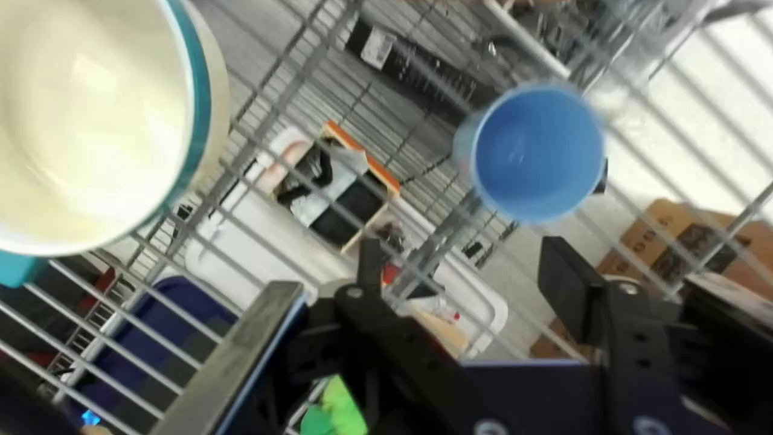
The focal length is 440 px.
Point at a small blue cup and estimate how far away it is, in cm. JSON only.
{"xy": [540, 157], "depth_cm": 18.7}
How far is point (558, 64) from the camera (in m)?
0.62
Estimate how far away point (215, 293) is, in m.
0.66
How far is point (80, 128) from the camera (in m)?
0.19
